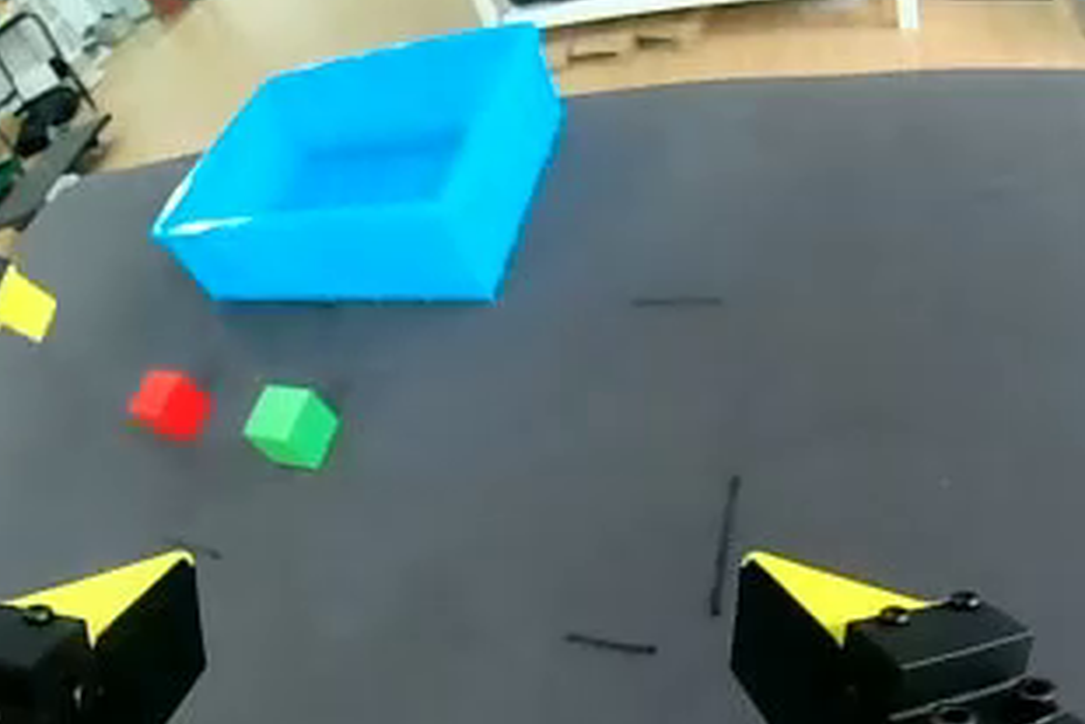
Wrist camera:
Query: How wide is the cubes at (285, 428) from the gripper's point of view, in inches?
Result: 1.8 in
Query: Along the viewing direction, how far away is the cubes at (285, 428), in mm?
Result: 345 mm
